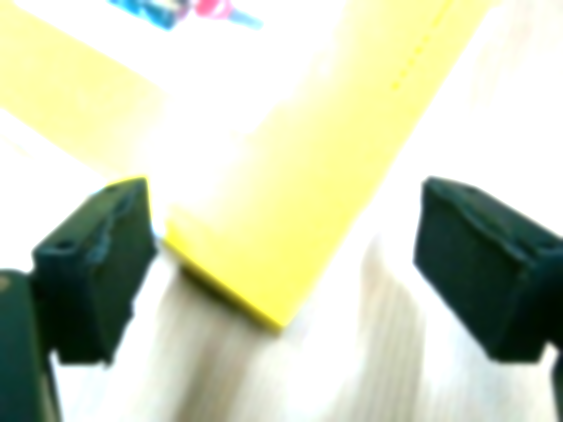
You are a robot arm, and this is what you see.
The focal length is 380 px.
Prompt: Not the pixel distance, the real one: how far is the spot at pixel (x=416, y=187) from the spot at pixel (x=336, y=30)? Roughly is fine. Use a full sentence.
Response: The distance of the spot at pixel (x=416, y=187) from the spot at pixel (x=336, y=30) is about 2 in.

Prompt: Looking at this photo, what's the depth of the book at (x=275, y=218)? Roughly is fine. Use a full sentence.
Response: The range from the camera to the book at (x=275, y=218) is 4 in.

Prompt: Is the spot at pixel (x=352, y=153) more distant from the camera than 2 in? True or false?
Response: true

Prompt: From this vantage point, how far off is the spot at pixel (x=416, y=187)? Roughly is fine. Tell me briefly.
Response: The spot at pixel (x=416, y=187) sits 5 in from the camera.

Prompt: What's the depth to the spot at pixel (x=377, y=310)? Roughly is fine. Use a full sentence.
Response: From the lens, the spot at pixel (x=377, y=310) is about 4 in away.

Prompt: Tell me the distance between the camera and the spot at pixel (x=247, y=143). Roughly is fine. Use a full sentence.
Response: The camera is separated from the spot at pixel (x=247, y=143) by 4 in.

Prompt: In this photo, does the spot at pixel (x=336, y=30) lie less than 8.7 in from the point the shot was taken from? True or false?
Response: true

